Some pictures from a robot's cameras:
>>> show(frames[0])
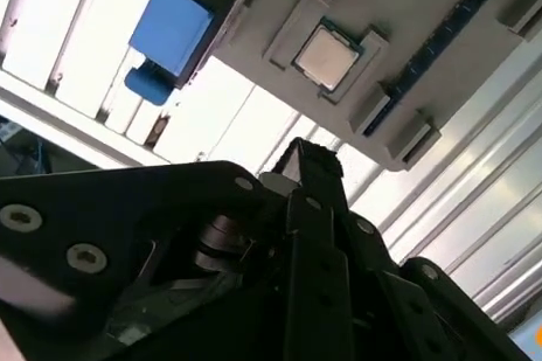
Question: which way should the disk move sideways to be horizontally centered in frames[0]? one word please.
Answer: right

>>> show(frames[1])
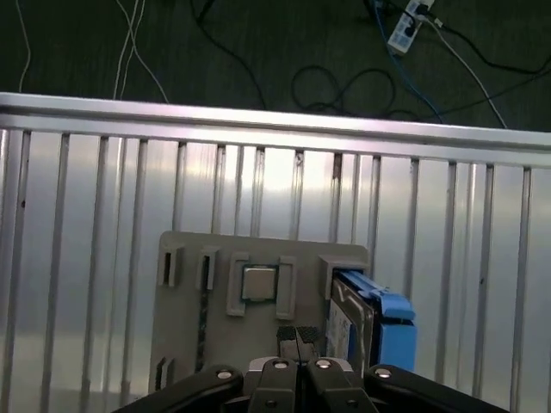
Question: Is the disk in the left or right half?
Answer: right

